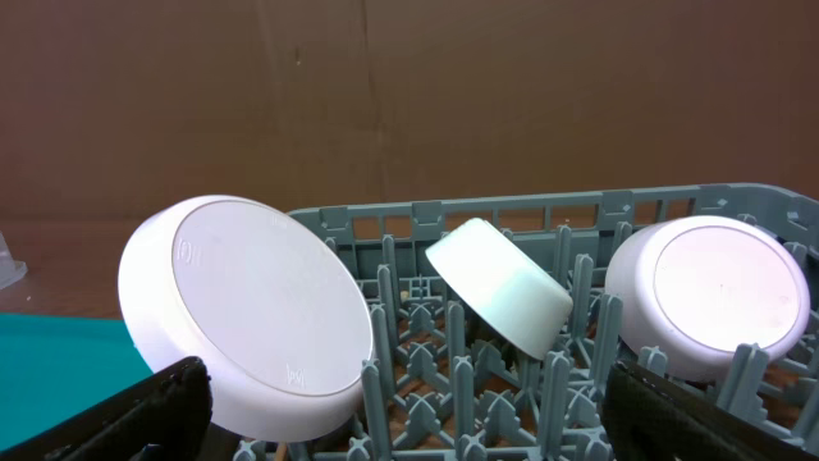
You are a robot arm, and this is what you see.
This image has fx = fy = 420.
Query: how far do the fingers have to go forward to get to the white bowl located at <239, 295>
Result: 135 millimeters
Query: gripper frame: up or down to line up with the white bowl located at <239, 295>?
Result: Down
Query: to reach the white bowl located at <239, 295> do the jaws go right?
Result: No
